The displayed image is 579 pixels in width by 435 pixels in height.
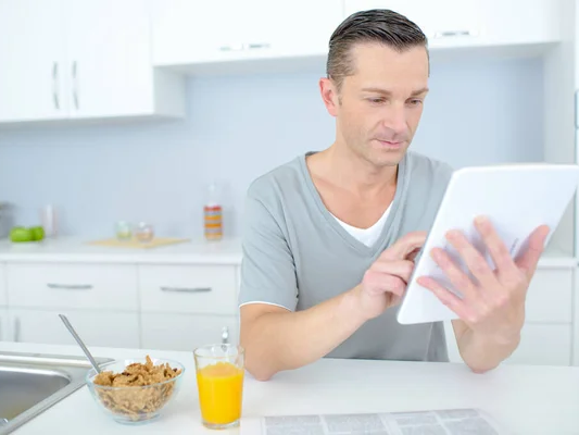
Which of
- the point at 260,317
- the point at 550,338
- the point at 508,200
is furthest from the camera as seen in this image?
the point at 550,338

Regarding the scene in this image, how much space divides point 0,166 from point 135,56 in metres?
1.15

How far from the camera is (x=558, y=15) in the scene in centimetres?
238

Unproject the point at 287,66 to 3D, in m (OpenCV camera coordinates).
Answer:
(-0.01, -0.68, 2.85)

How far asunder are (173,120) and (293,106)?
608 millimetres

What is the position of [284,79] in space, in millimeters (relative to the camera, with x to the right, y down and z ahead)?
(-26, -648, 2965)

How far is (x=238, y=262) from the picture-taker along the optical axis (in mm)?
2431

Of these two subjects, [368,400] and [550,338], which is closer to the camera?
[368,400]

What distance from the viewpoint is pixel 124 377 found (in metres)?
0.97

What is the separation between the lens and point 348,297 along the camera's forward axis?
1.07 m

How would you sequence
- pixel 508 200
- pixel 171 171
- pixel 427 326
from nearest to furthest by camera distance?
pixel 508 200
pixel 427 326
pixel 171 171

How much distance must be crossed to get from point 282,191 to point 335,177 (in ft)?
0.45

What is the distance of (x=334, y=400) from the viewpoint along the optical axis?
1.03 meters

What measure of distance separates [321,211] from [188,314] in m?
1.28

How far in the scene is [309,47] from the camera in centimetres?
256

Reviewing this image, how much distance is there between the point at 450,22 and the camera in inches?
96.4

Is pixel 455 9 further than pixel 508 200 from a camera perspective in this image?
Yes

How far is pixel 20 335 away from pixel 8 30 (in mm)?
1390

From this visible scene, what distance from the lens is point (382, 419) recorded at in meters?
0.95

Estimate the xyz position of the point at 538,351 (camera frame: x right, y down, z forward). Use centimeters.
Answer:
(92, 49, 233)

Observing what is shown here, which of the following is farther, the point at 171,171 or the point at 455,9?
the point at 171,171

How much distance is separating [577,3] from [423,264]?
70.8 inches

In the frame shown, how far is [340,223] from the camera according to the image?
142cm
